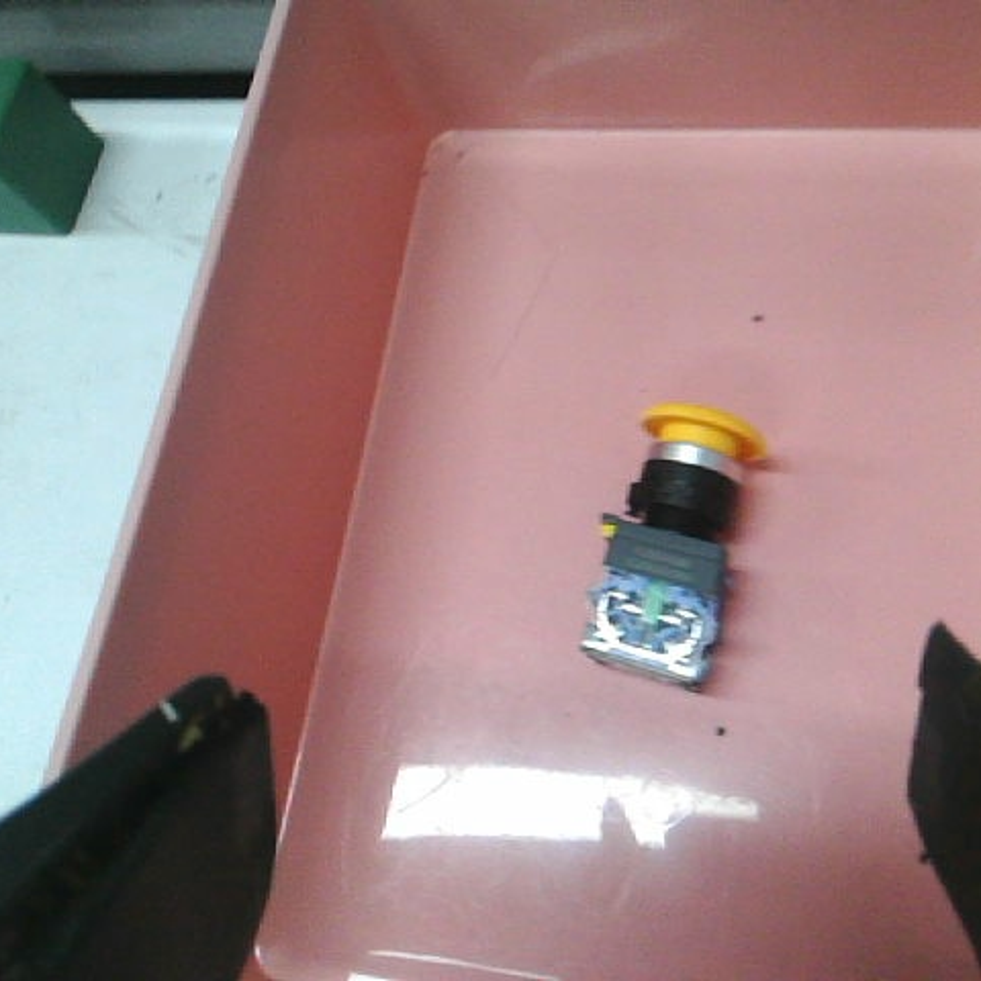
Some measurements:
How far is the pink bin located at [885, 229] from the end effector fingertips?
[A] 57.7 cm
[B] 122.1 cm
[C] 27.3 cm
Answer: [C] 27.3 cm
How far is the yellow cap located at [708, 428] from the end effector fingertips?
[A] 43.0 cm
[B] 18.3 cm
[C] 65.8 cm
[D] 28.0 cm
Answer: [B] 18.3 cm
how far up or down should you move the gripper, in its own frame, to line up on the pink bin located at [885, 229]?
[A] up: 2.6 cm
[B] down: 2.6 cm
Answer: [A] up: 2.6 cm
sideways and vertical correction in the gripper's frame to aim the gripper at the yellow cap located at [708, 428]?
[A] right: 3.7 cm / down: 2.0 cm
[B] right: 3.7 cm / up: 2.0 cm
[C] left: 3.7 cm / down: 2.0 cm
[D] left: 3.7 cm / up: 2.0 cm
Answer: [A] right: 3.7 cm / down: 2.0 cm
